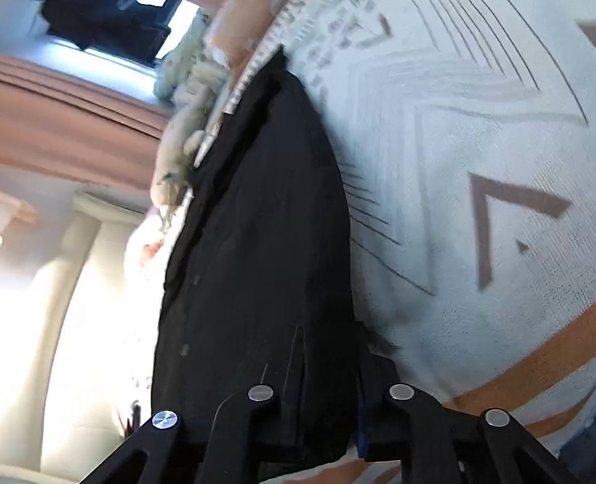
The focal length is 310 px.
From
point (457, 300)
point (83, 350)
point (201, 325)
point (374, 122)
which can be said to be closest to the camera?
point (457, 300)

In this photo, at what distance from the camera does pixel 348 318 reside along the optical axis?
10.8cm

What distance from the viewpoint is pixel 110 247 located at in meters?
1.620

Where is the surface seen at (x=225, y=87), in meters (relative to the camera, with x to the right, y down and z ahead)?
(-0.341, -0.704, 1.288)

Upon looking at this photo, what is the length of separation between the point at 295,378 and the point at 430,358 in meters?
0.047

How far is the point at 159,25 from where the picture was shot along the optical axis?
64.16 inches

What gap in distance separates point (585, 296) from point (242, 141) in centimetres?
39.5

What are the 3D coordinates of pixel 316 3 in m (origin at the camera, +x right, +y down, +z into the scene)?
(0.022, -0.451, 0.465)

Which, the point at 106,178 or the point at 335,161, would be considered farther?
the point at 106,178

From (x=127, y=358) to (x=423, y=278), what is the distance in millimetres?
1088

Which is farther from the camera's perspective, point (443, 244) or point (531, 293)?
point (443, 244)

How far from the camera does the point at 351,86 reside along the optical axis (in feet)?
0.637

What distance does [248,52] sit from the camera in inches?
36.23

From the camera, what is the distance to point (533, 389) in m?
0.071

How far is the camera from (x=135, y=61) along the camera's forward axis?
62.63 inches

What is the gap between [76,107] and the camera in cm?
135.9

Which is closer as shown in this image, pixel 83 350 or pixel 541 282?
pixel 541 282

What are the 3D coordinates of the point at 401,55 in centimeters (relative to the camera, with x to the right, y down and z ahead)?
(5.7, -10.9, 15.1)

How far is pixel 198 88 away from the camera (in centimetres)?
155.8

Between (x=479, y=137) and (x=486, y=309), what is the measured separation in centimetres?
6.0

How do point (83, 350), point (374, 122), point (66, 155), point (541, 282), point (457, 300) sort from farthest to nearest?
point (66, 155) > point (83, 350) > point (374, 122) > point (457, 300) > point (541, 282)

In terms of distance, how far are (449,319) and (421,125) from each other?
0.082 m

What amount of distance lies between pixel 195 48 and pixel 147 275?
132.6 cm
